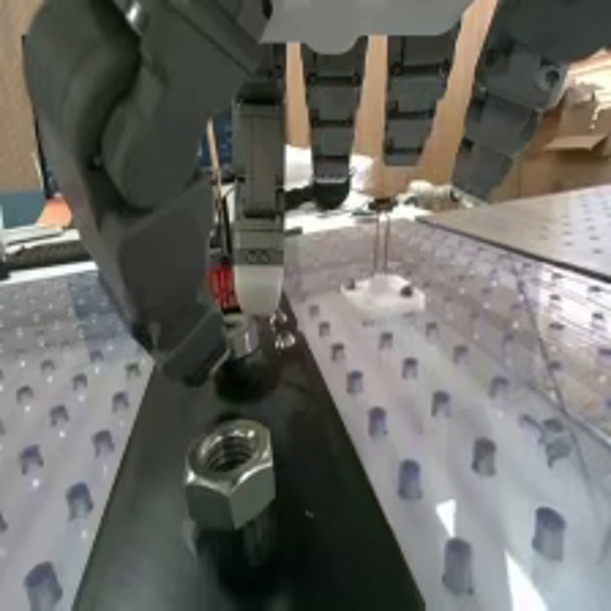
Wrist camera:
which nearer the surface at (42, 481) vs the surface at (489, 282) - the surface at (42, 481)
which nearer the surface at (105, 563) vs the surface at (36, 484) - the surface at (105, 563)
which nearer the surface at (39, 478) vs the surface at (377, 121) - the surface at (39, 478)
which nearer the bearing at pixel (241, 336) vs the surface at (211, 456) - the surface at (211, 456)
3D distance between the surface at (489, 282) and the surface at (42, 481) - 23.4 centimetres
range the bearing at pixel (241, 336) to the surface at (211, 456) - 5.8 centimetres
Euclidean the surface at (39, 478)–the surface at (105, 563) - 6.1 centimetres
